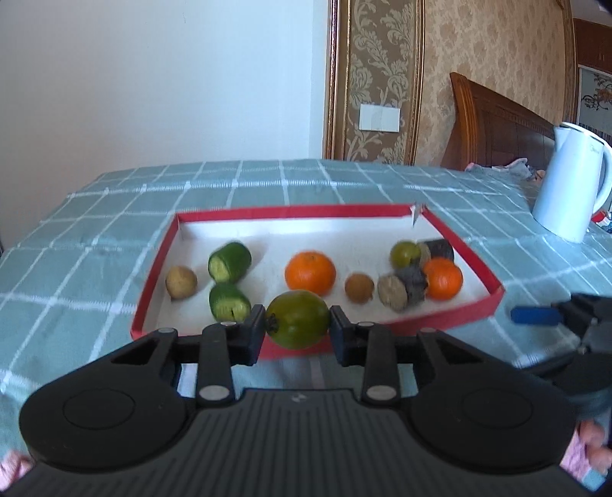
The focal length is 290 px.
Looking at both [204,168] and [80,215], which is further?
[204,168]

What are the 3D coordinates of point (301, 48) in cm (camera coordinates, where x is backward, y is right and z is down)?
(-75.0, 1.3, -60.7)

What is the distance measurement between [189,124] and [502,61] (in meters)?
1.597

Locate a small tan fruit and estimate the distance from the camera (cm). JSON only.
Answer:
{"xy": [181, 282], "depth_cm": 22.2}

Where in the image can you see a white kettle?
[570, 184]

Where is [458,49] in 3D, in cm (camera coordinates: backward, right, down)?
(-89.5, 70.7, -84.9)

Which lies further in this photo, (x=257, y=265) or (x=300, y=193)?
(x=300, y=193)

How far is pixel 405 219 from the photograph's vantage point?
0.364 metres

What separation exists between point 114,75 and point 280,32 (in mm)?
511

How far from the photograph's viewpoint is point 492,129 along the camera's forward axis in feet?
3.440

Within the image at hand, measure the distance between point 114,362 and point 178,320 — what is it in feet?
0.495

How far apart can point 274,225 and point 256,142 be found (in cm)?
60.3

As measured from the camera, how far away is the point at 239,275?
0.253m

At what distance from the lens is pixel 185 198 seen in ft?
1.438

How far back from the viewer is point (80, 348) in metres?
0.172

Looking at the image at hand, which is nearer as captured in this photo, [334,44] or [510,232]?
[510,232]

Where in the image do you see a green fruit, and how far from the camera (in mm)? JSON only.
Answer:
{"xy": [297, 319], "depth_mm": 136}

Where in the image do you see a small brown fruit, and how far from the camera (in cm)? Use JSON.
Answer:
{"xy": [358, 288], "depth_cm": 23.6}

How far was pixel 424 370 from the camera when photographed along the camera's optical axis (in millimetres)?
76

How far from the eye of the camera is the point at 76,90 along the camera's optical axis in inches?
21.44

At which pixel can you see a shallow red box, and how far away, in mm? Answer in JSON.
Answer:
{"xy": [474, 264], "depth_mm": 257}

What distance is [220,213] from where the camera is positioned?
319mm
